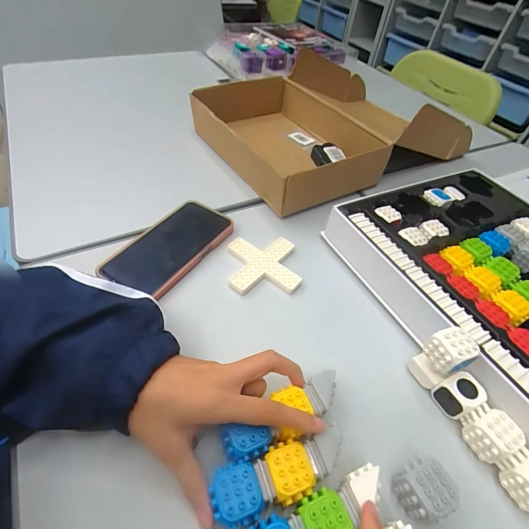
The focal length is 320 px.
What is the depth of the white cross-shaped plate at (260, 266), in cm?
39.5
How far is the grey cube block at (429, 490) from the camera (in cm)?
24.3
